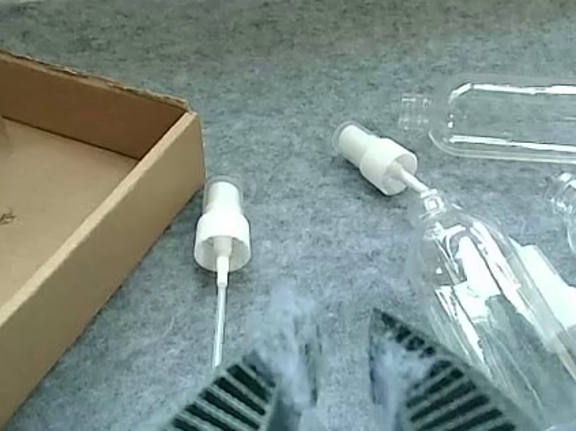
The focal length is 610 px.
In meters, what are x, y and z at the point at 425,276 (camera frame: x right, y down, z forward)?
(0.059, 0.026, 0.258)

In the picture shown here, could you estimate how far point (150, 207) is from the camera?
0.843ft

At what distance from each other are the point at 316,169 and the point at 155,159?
88 mm

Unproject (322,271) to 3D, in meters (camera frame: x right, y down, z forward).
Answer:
(0.015, 0.024, 0.262)

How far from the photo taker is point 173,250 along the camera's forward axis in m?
0.272

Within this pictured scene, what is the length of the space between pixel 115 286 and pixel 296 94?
15.6cm

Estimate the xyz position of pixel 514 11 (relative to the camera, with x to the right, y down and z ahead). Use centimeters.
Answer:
(15.2, -13.7, 40.9)

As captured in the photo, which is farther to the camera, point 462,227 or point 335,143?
point 335,143

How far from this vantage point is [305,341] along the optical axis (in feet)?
0.390

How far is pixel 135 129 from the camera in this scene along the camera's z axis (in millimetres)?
296

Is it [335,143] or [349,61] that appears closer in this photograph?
[335,143]

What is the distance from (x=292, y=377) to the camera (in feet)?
0.367

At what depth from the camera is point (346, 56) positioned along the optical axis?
0.376 m

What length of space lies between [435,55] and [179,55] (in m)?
0.155

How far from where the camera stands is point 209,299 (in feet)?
0.832

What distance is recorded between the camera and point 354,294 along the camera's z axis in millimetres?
253

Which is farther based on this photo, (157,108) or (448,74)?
(448,74)

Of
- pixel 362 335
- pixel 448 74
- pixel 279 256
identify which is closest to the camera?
pixel 362 335

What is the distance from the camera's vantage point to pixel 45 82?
1.000 ft

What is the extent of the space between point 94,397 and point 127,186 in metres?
0.078

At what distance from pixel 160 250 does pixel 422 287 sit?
11.4 cm

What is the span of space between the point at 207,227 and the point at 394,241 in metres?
0.083

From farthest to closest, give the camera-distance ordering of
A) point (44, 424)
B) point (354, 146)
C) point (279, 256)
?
point (354, 146) > point (279, 256) > point (44, 424)
